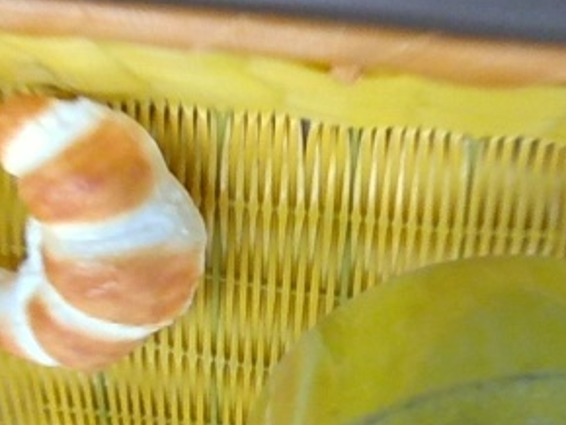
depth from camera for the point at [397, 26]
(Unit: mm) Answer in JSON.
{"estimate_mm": 257}

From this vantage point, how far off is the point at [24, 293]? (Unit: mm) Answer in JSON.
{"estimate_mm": 264}

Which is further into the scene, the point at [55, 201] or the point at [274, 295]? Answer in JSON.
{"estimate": "point at [274, 295]"}

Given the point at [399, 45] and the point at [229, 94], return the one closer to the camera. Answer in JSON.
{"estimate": "point at [399, 45]"}

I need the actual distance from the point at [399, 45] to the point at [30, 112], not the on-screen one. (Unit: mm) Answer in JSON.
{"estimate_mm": 120}

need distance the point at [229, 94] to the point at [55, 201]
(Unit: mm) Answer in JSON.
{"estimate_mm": 64}

